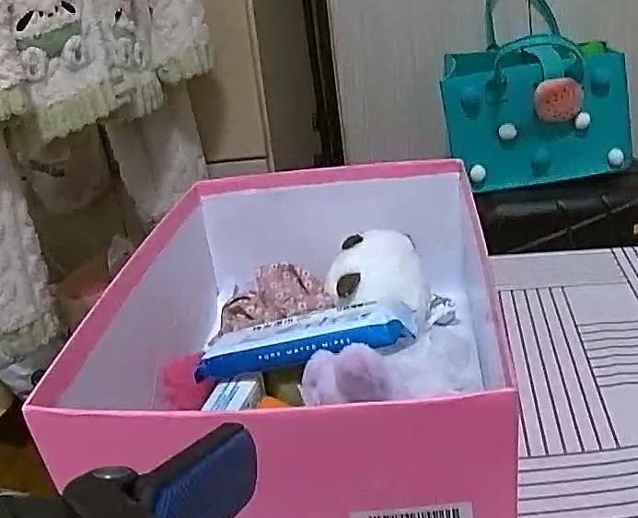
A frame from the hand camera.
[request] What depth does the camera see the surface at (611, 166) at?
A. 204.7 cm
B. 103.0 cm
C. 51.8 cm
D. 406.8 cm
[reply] B. 103.0 cm
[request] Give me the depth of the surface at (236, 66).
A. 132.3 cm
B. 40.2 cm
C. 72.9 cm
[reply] A. 132.3 cm
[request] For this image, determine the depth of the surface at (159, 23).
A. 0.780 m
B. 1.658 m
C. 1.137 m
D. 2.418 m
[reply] C. 1.137 m
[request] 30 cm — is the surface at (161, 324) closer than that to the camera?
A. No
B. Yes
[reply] A. No
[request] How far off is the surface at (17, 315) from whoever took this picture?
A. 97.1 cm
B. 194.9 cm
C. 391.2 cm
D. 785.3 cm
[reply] A. 97.1 cm
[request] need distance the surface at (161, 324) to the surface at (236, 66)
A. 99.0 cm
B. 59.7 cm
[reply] A. 99.0 cm
